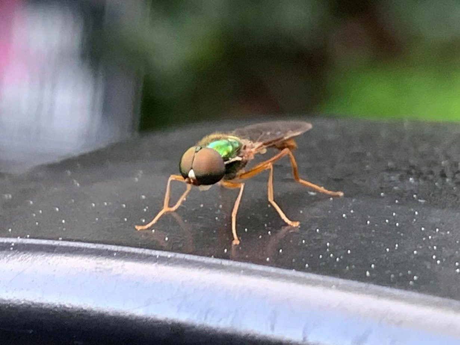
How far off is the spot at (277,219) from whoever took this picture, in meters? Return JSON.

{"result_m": 0.046}

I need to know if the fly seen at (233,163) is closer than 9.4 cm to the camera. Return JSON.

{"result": true}

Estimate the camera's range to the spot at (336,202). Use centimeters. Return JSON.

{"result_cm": 4.7}

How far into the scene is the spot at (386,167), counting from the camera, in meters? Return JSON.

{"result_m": 0.052}

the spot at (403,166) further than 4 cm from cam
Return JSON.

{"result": true}

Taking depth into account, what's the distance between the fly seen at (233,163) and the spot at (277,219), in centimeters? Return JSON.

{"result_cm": 0.7}

